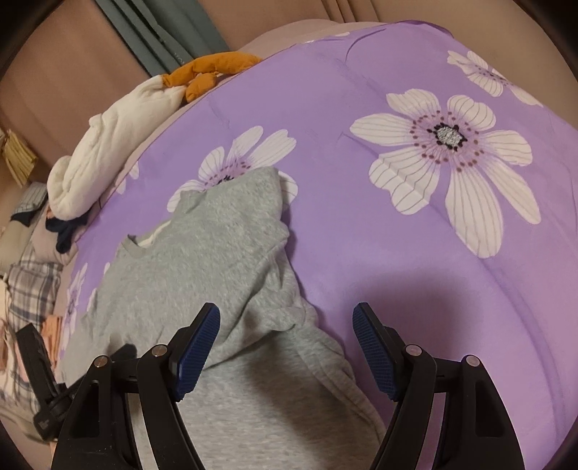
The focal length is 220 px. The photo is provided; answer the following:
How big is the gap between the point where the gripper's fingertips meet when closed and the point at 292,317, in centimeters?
2.2

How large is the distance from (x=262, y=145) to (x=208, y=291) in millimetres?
215

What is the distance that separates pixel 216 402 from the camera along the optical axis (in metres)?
0.140

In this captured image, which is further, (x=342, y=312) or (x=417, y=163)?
(x=417, y=163)

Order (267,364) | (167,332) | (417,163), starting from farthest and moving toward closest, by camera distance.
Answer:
(167,332)
(417,163)
(267,364)

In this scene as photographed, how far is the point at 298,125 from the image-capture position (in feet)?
0.939

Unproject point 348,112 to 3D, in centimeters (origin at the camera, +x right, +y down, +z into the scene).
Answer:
(8.3, -18.7, 25.9)

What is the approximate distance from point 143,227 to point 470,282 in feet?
1.481

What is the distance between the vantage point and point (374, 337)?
0.084 m

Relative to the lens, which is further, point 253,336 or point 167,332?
point 167,332

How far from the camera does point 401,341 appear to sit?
7.8cm

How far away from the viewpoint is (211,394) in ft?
0.475

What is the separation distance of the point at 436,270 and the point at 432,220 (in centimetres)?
4.2

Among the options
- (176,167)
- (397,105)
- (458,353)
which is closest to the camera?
(458,353)

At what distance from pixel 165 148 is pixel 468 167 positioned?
0.538m

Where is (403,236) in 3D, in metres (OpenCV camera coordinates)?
(0.086, -0.009, 0.153)

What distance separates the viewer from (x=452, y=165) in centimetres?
15.9

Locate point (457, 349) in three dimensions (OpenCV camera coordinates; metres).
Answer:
(0.106, 0.063, 0.099)

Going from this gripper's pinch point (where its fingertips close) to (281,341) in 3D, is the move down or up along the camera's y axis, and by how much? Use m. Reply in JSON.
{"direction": "down", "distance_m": 0.030}

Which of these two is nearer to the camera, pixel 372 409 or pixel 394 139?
pixel 372 409

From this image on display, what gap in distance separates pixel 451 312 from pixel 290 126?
0.305m

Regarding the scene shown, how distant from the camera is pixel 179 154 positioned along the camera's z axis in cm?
39.7

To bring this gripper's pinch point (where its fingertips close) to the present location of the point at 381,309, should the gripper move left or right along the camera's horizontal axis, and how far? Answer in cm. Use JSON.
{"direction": "right", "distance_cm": 6.1}

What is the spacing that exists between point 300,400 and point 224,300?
0.103 m

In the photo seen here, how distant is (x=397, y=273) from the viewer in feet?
0.467

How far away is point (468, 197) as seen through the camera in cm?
14.0

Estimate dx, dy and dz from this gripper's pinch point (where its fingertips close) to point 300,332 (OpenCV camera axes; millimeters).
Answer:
(7, 21, 16)
